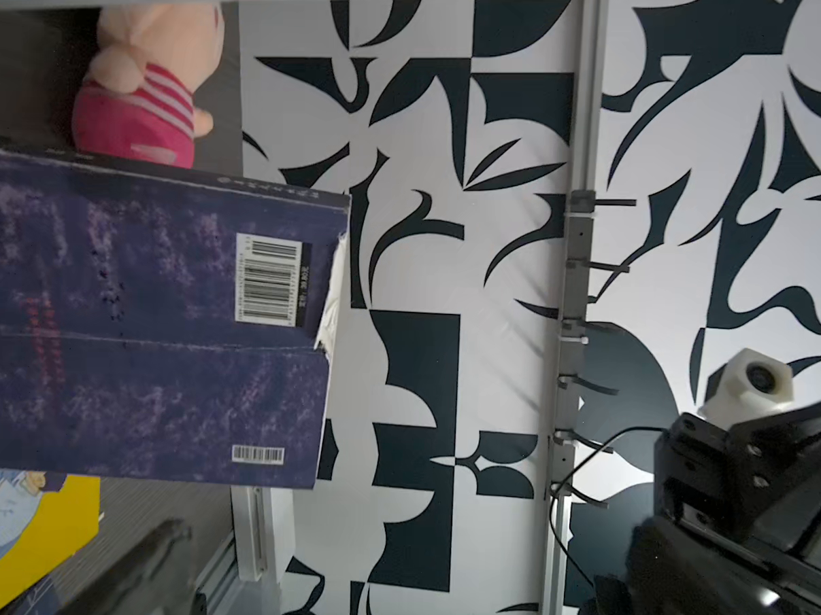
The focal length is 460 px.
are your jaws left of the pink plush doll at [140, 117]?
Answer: no
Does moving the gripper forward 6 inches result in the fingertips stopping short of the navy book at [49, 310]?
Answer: no
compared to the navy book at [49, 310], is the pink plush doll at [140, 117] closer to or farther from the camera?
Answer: farther
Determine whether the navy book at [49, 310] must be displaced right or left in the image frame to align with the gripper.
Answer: right
